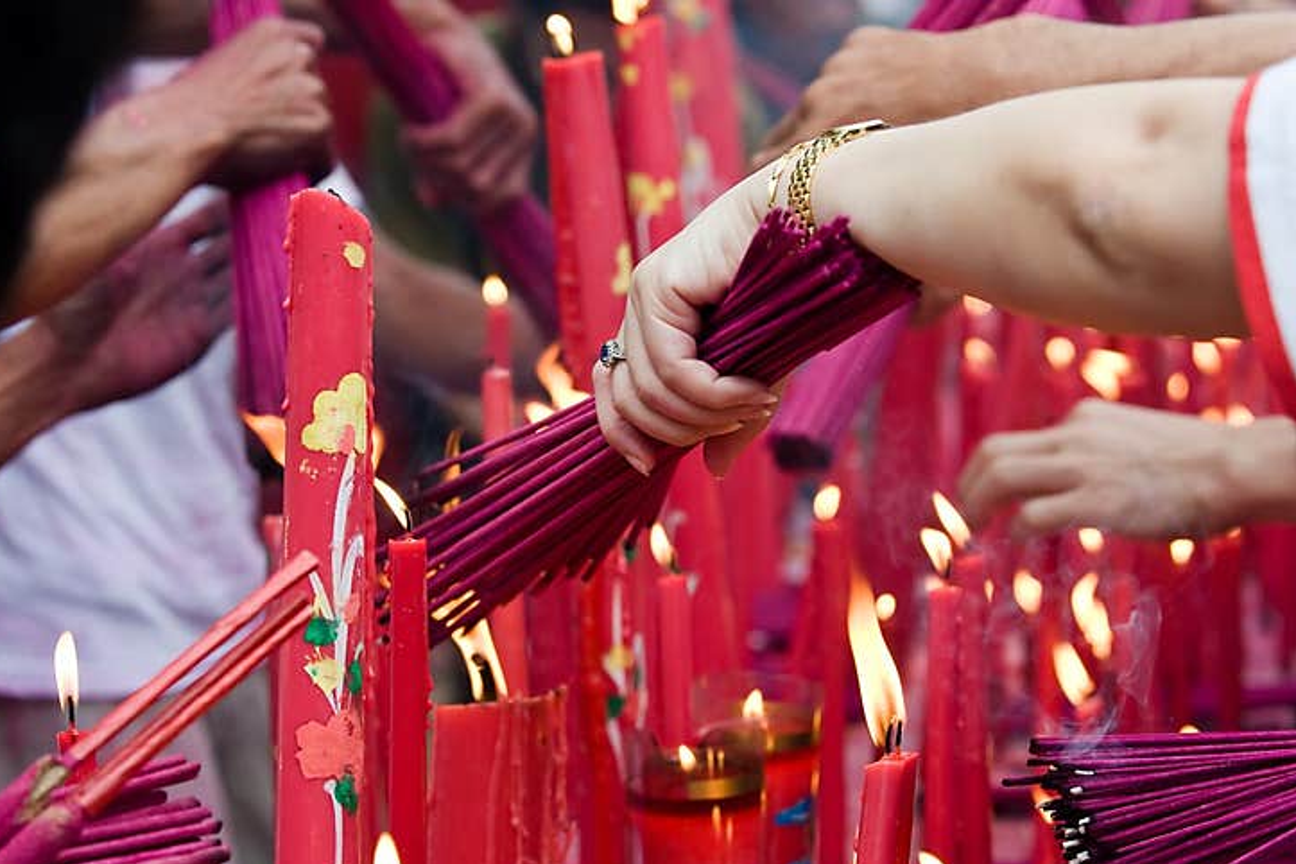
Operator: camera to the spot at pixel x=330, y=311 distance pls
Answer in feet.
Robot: about 4.9 feet
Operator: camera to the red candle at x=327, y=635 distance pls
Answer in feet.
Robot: about 5.0 feet
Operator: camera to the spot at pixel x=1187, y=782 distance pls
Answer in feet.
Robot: about 5.2 feet
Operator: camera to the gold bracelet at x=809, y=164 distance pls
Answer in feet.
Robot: about 5.2 feet
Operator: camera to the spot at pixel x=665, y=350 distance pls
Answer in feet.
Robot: about 5.4 feet
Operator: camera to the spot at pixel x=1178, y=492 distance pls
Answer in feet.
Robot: about 7.5 feet
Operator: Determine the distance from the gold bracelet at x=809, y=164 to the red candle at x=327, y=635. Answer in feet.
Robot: about 1.1 feet
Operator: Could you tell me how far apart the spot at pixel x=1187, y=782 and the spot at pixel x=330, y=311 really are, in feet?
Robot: about 1.5 feet
